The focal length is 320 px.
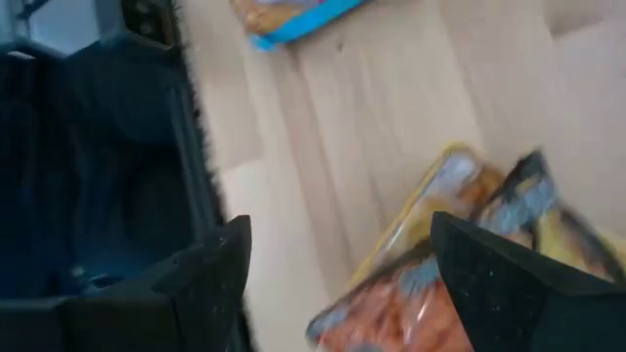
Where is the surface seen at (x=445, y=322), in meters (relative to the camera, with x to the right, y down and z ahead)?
(0.055, 0.061, 0.130)

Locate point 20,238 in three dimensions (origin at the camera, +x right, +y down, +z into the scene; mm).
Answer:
(-377, 82, 407)

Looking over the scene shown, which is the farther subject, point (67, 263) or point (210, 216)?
point (67, 263)

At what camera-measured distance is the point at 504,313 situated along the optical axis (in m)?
0.07

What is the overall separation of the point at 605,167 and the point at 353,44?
0.15 meters

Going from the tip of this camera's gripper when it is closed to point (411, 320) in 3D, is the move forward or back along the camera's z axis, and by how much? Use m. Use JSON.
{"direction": "forward", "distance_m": 0.024}

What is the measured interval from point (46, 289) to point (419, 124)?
0.53 metres

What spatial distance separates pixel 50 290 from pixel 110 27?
40.8 cm

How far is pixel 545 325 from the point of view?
0.201ft

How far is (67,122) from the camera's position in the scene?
0.43 m

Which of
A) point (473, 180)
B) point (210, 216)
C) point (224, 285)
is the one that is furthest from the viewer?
point (210, 216)

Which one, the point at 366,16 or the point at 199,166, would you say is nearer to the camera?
the point at 366,16

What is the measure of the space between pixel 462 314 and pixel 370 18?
17.9 cm

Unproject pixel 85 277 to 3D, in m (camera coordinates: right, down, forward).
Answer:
(-0.326, 0.148, 0.454)

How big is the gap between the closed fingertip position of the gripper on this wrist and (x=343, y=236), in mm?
101

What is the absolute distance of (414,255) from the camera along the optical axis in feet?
0.46

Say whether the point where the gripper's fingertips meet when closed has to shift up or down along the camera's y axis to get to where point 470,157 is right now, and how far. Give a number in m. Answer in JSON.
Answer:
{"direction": "up", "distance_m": 0.027}

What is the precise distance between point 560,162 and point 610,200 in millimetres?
27

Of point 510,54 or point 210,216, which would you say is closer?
point 510,54

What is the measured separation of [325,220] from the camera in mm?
213

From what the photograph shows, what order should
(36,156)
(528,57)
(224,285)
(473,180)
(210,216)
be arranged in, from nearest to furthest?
(224,285), (473,180), (528,57), (210,216), (36,156)

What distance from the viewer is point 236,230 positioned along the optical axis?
3.53 inches

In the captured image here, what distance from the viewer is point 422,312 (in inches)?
5.21

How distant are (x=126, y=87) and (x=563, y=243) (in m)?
0.47

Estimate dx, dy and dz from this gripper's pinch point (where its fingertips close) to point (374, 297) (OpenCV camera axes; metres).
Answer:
(0.017, 0.036, 0.031)

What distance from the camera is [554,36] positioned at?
0.16m

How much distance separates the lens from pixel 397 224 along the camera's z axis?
0.522 ft
